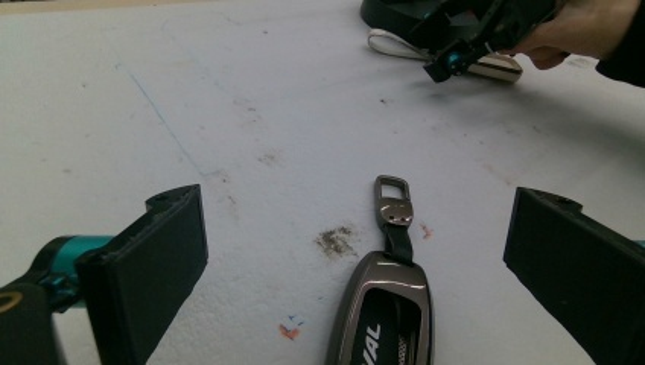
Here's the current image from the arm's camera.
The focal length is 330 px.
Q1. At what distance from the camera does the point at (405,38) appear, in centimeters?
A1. 38.2 cm

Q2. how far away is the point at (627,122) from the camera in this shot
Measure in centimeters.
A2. 34.9 cm

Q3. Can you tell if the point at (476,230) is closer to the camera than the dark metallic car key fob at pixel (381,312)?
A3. no

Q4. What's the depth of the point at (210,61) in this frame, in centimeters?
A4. 29.3 cm

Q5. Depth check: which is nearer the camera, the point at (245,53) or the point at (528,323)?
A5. the point at (528,323)

